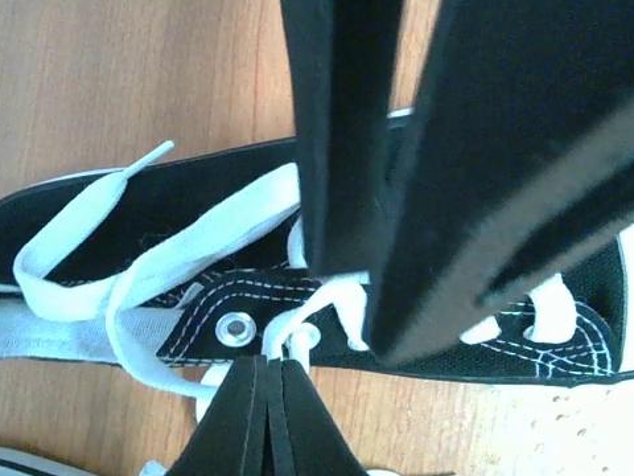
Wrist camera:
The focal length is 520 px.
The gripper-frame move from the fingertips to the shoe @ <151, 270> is 2.9 cm left, 0.2 cm up and 3.8 cm forward.
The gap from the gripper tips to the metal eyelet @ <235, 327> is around 3.3 cm.
